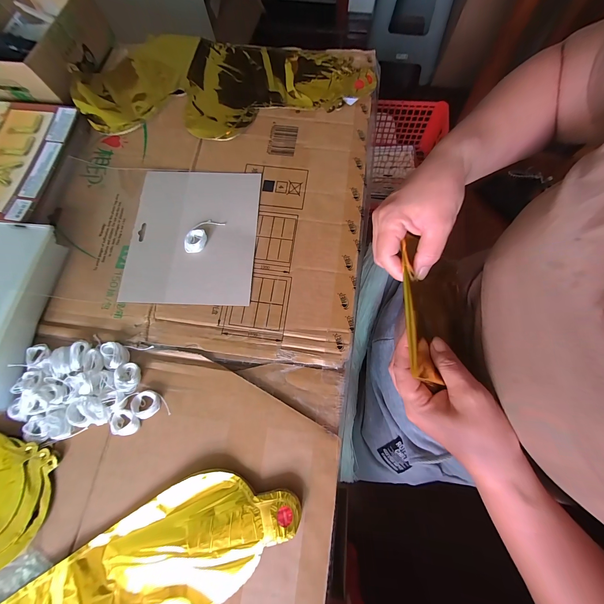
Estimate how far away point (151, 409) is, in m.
0.28
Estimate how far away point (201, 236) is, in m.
0.33
